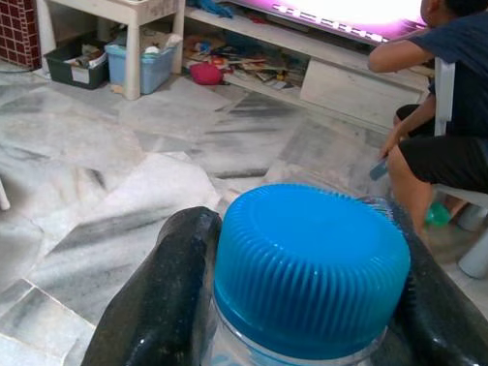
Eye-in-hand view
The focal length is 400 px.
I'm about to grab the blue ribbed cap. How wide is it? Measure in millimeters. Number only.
30
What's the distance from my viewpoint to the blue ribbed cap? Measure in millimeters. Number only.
56
